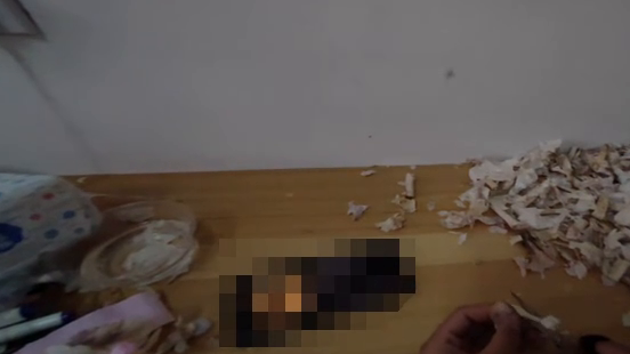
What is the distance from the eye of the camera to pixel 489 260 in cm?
37.1

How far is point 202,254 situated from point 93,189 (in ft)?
0.694

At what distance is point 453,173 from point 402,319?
0.253 metres

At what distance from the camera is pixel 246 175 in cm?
55.4

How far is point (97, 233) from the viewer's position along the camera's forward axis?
0.480 metres

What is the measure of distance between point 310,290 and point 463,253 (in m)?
0.163

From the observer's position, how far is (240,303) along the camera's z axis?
385mm

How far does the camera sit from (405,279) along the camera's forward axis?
0.370 metres

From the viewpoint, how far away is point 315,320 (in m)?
0.384

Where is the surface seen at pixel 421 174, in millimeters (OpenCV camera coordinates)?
(149, -4, 501)

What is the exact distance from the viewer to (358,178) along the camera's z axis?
513 mm

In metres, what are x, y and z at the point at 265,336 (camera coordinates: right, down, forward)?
(-0.037, 0.192, 0.387)

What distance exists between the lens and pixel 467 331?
28.3 cm

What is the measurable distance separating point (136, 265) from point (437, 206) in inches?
12.80

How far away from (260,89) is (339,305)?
383 millimetres

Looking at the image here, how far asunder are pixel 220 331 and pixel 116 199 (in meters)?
0.261

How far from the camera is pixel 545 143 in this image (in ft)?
1.405

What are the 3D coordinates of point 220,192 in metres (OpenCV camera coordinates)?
(-0.108, 0.023, 0.528)
